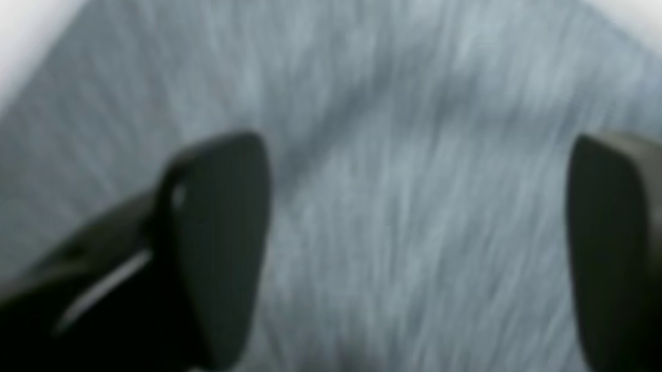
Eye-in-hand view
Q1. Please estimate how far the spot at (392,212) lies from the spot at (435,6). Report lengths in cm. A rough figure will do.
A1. approximately 9 cm

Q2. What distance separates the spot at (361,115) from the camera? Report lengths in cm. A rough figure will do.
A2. approximately 20 cm

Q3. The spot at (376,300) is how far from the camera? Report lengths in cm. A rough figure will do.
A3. approximately 18 cm

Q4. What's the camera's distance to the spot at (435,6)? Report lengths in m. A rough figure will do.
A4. approximately 0.23 m

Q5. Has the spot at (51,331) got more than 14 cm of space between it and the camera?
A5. no

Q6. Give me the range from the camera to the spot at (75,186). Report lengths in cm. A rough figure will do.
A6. approximately 16 cm

